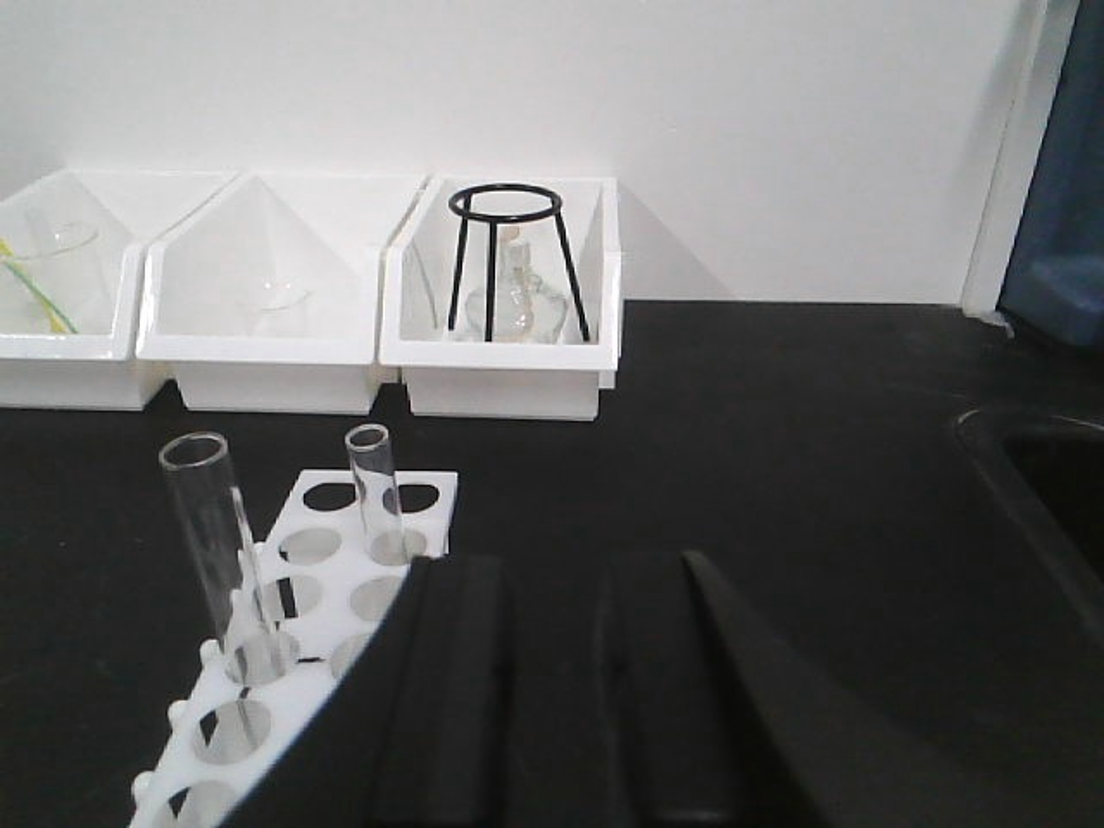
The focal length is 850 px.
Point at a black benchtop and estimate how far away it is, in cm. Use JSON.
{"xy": [771, 439], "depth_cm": 57.2}
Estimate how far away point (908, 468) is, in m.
0.54
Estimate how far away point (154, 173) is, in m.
0.73
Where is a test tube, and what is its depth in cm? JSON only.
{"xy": [370, 440], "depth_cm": 31.3}
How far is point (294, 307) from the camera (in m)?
0.61
